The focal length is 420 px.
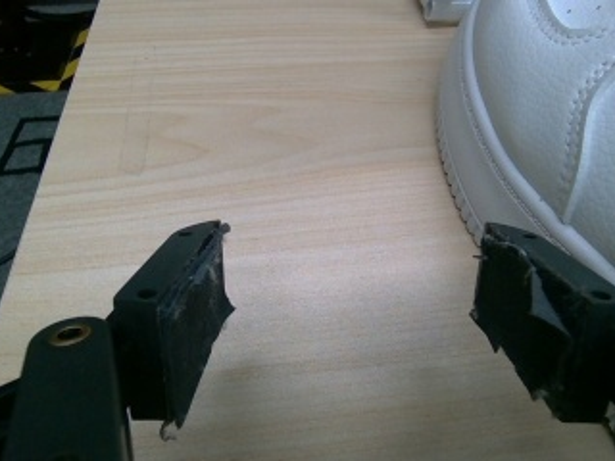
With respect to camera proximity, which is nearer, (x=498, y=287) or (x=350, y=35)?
(x=498, y=287)

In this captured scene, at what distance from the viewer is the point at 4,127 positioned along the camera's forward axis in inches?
39.31

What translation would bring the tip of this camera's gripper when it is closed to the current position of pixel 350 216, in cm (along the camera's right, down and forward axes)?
(0.3, -1.2, 3.1)

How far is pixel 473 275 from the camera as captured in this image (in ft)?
0.430

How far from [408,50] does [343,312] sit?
0.477 feet

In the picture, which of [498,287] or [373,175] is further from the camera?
[373,175]

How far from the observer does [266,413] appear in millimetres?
106

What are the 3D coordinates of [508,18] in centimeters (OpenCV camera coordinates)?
(6.6, -6.9, 13.4)

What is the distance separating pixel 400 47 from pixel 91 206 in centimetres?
16.0

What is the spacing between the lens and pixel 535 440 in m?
0.103

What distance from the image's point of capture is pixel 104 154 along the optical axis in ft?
0.525

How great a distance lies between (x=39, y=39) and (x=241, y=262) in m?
1.332

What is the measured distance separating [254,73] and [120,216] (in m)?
0.091

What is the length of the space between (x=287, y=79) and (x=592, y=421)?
16.7 centimetres

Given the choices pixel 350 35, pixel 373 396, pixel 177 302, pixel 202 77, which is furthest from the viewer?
pixel 350 35

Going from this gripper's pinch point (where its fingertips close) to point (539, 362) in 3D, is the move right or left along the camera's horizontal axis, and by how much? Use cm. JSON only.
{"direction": "right", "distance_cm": 3.0}

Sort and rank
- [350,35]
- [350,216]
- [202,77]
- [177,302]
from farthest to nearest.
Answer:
1. [350,35]
2. [202,77]
3. [350,216]
4. [177,302]

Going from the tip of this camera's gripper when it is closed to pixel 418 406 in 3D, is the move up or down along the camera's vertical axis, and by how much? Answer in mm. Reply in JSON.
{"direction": "down", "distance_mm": 38}

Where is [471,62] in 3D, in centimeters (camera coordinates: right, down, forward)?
(5.8, -6.0, 14.6)

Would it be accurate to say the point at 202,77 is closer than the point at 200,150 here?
No

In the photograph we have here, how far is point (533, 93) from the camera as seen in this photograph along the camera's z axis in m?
0.118

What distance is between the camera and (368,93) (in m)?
0.185

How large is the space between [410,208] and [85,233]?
110 millimetres

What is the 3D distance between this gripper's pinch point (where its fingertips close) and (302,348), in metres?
0.029

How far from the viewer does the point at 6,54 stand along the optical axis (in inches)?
43.02

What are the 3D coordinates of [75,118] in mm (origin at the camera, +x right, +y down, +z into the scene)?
(-95, -46, 172)

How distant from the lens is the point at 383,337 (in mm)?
119
